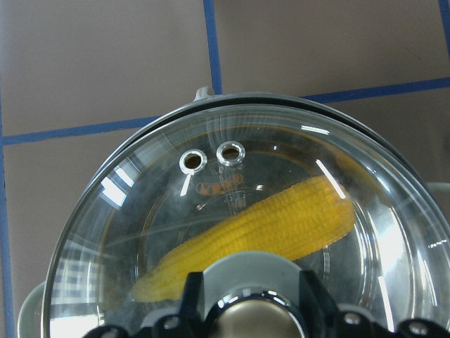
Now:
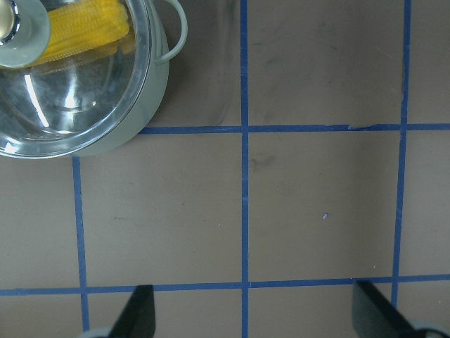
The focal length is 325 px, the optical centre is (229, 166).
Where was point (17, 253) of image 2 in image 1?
out of view
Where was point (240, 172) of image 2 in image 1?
out of view
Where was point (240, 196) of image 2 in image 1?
out of view
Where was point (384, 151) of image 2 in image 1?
out of view
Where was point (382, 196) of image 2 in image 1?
out of view
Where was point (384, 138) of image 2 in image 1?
out of view
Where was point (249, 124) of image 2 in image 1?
out of view
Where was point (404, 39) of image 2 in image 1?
out of view
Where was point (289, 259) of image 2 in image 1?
out of view
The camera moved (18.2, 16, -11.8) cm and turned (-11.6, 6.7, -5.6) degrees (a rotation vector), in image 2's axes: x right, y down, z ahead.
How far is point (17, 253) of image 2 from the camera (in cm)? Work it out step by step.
In image 1: out of view, so can't triangulate
Depth ~ 47.9 cm
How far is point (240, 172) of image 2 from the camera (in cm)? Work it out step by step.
In image 1: out of view, so can't triangulate
Depth ~ 48.0 cm
